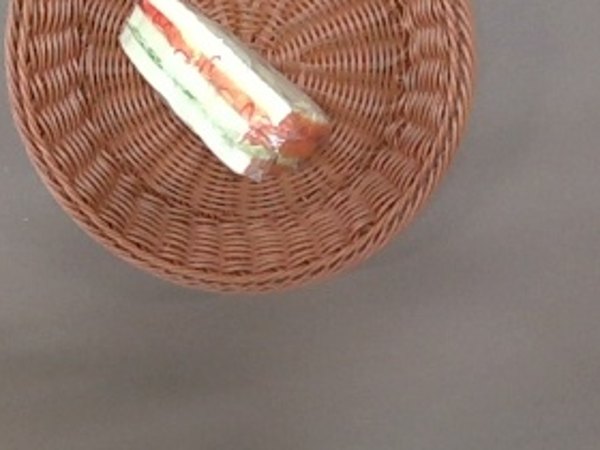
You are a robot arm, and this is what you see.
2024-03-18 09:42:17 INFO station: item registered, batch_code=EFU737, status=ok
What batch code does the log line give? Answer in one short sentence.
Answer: The batch code is EFU737.
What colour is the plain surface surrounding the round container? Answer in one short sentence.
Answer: The surface is grey.
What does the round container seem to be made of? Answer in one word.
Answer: Wicker
Estimate depth: the sandwich seen at (221,80). Use a full sentence.
Answer: Seen from the camera, the sandwich seen at (221,80) lies at a depth of 48.0 cm.
Depth reading at the basket seen at (93,185)? Use a full sentence.
Answer: The z-distance from the camera to the basket seen at (93,185) is 56.2 cm.
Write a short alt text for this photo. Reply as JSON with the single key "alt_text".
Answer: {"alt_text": "A wrapped item lying in a round woven container on a plain grey surface, seen from above."}
